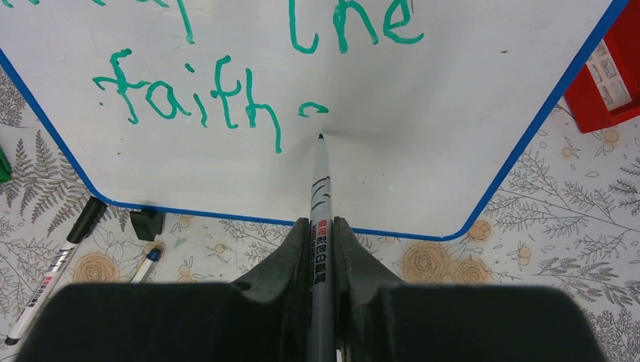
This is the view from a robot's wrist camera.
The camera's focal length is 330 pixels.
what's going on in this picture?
a gripper is holding a marker against a blue-edged whiteboard with green handwriting on it, and the board is lying on a floral patterned surface with other items around it.
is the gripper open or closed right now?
closed around a marker
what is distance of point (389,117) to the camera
Depth: 18.6 cm.
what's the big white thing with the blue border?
a whiteboard
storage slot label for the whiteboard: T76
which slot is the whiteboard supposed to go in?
T76
